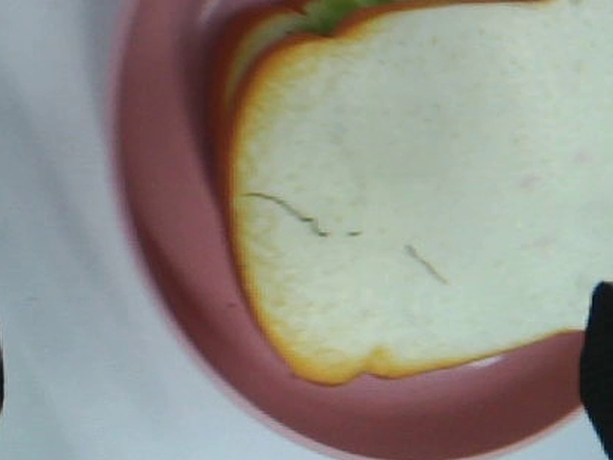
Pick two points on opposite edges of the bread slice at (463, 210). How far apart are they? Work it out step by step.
Real size ≈ 10.9 cm
Opposite edges: (419, 2), (493, 353)
Size in the image = √((493 - 419)² + (353 - 2)²) = 359 px
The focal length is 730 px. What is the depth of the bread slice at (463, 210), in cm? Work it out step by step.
Distance from the camera = focal length × real size / size in the image = 730 × 10.9 / 359 = 22.2 cm
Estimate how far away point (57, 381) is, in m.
0.232
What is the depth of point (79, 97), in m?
0.226
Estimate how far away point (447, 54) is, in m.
0.210
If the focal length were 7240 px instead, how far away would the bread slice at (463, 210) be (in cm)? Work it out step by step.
Distance from the camera = focal length × real size / size in the image = 7240 × 10.9 / 359 = 219.8 cm
